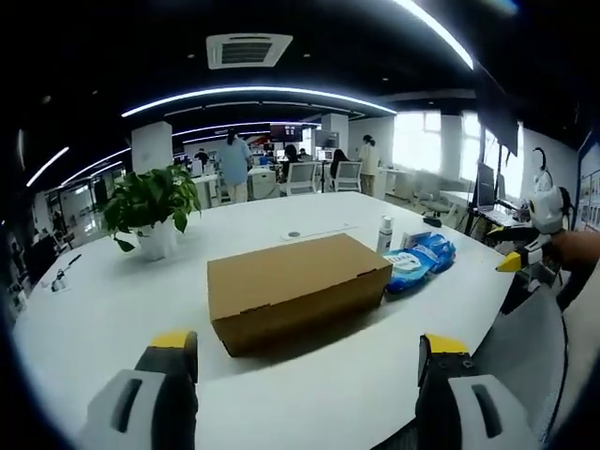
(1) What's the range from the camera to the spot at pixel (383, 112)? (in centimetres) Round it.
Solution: 445 centimetres
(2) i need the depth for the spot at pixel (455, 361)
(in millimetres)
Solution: 63 millimetres
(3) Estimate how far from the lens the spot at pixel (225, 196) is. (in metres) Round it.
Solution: 2.93 metres
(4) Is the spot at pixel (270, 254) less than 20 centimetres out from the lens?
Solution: no
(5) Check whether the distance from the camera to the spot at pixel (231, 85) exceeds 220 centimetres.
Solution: yes
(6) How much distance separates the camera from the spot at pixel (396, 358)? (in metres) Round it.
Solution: 0.25 metres
